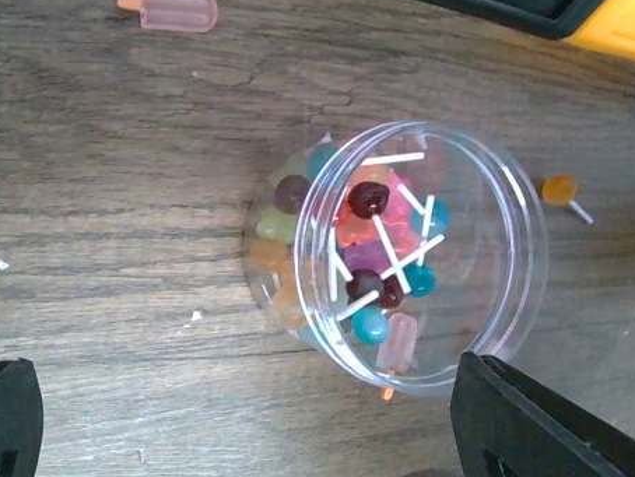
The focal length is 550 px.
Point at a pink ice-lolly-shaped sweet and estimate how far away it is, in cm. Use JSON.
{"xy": [169, 7], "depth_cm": 19.3}
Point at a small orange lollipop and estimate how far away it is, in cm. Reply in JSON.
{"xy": [561, 189], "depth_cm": 26.3}
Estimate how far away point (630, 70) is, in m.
0.298
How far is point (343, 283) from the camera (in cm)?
20.6
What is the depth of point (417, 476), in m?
0.241
